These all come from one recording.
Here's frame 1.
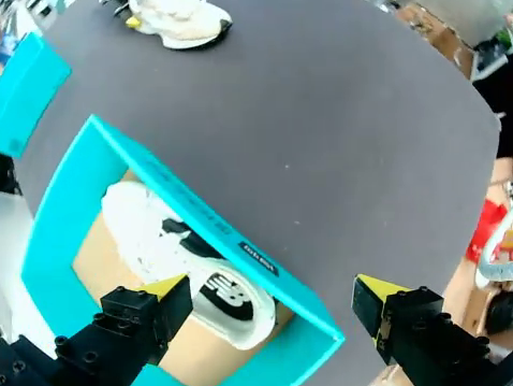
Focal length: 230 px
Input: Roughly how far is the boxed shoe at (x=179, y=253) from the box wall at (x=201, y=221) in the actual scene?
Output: 5.6 centimeters
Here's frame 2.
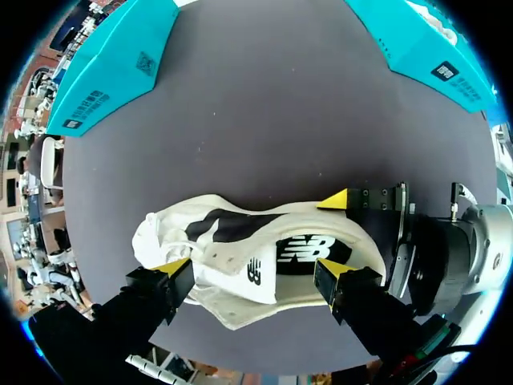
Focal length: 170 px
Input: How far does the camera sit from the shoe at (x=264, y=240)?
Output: 11.3 centimeters
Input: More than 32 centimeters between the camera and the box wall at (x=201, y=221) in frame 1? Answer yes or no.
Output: no
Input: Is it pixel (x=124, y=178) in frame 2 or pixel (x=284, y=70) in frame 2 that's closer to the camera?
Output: pixel (x=284, y=70) in frame 2
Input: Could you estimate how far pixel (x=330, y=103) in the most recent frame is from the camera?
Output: 18.0 centimeters
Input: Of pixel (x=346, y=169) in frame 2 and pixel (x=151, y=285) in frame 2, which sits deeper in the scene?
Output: pixel (x=346, y=169) in frame 2
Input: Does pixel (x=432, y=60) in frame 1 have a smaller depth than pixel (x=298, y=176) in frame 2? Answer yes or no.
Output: no
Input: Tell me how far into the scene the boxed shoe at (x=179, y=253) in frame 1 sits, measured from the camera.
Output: 23.1 centimeters
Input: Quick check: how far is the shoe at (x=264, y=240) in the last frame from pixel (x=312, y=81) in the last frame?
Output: 20.8 centimeters
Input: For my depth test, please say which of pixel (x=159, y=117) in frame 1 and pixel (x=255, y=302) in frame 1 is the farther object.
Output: pixel (x=159, y=117) in frame 1
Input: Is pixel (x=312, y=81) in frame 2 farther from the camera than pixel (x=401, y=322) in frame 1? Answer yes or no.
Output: yes
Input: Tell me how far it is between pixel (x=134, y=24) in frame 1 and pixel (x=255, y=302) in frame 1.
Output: 60.0 centimeters
